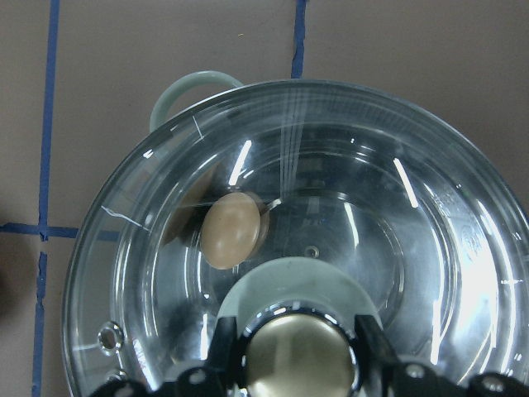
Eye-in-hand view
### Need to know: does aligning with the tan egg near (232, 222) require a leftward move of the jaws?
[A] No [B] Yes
[B] Yes

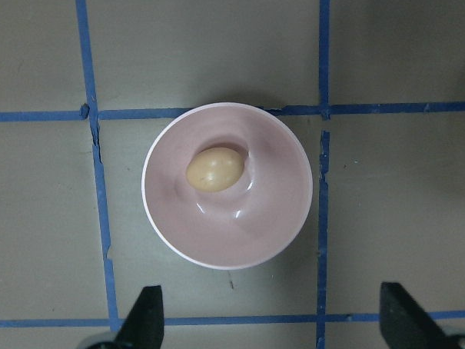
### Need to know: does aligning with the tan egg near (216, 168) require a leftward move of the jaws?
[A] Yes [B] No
[A] Yes

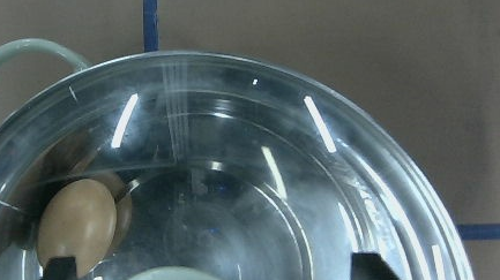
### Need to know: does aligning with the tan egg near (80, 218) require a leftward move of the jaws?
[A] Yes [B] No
[A] Yes

